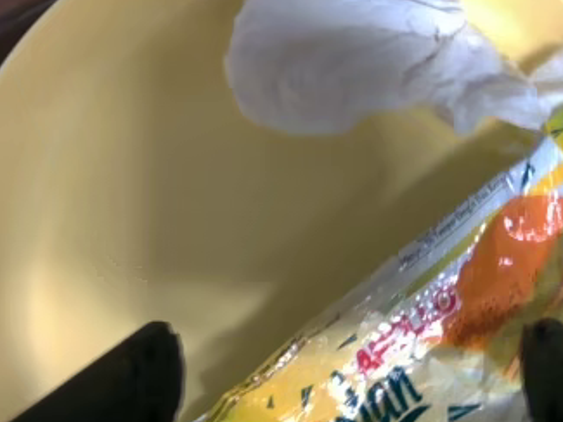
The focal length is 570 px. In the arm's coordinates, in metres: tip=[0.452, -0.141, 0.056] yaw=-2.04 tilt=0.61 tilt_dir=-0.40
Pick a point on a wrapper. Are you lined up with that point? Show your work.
Wrapper: pixel (387, 386)
Spot straight below the gripper: (350, 318)
Offset right in the picture ≈ 0.009 m
Offset up in the picture ≈ -0.015 m
Picture right, in the arm's axes = (cos(yaw), sin(yaw)) = (cos(-2.04), sin(-2.04)) = (-0.452, -0.892)
Picture up, in the arm's axes = (-sin(yaw), cos(yaw)) = (0.892, -0.452)
Move = offset right × picture right + offset up × picture up = 0.009 × (-0.452, -0.892) + (-0.015) × (0.892, -0.452) = (-0.017, -0.001) m
Target = tip + move = (0.452, -0.141) + (-0.017, -0.001) = (0.435, -0.142) m
Distance to move = √((-0.017)² + (-0.001)²) = 0.017 m
Lined up (within 0.02 m)? 0.017 < 0.02, so yes
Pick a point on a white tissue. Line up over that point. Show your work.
White tissue: pixel (352, 47)
Spot straight below the gripper: (350, 318)
Offset right in the picture ≈ 0.000 m
Offset up in the picture ≈ 0.066 m
Picture right, in the arm's axes = (cos(yaw), sin(yaw)) = (cos(-2.04), sin(-2.04)) = (-0.452, -0.892)
Picture up, in the arm's axes = (-sin(yaw), cos(yaw)) = (0.892, -0.452)
Move = offset right × picture right + offset up × picture up = 0.000 × (-0.452, -0.892) + 0.066 × (0.892, -0.452) = (0.059, -0.030) m
Target = tip + move = (0.452, -0.141) + (0.059, -0.030) = (0.511, -0.171) m
Distance to move = √(0.059² + (-0.030)²) = 0.066 m
Lined up before moving (within 0.02 m)? 0.066 ≥ 0.02, so no
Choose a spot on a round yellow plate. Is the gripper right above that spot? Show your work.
Round yellow plate: pixel (141, 211)
Spot straight below the gripper: (350, 318)
Offset right in the picture ≈ -0.060 m
Offset up in the picture ≈ 0.026 m
Picture right, in the arm's axes = (cos(yaw), sin(yaw)) = (cos(-2.04), sin(-2.04)) = (-0.452, -0.892)
Picture up, in the arm's axes = (-sin(yaw), cos(yaw)) = (0.892, -0.452)
Move = offset right × picture right + offset up × picture up = -0.060 × (-0.452, -0.892) + 0.026 × (0.892, -0.452) = (0.050, 0.042) m
Target = tip + move = (0.452, -0.141) + (0.050, 0.042) = (0.502, -0.099) m
Distance to move = √(0.050² + 0.042²) = 0.065 m
Lined up (within 0.02 m)? 0.065 ≥ 0.02, so no
